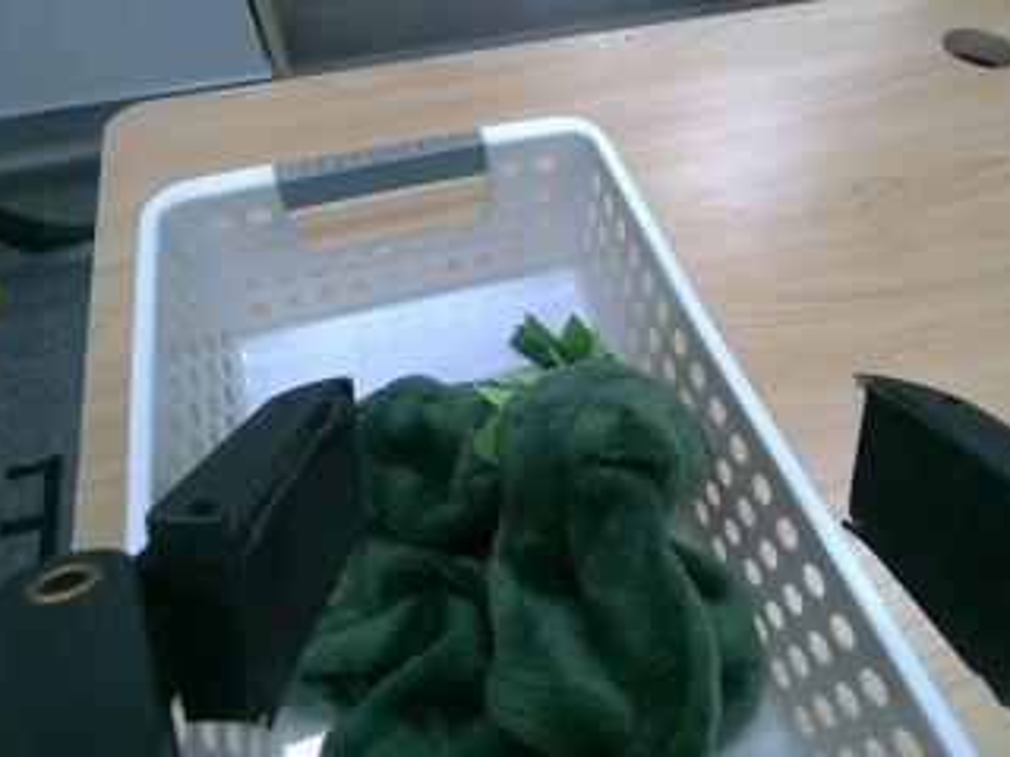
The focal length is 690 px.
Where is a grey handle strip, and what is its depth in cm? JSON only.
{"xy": [421, 162], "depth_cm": 26.0}
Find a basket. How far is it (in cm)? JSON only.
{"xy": [273, 310], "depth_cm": 28.9}
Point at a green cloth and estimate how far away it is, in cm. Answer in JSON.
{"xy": [534, 632], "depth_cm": 15.5}
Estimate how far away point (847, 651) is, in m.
0.174
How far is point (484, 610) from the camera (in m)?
0.186
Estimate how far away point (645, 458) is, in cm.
16.2
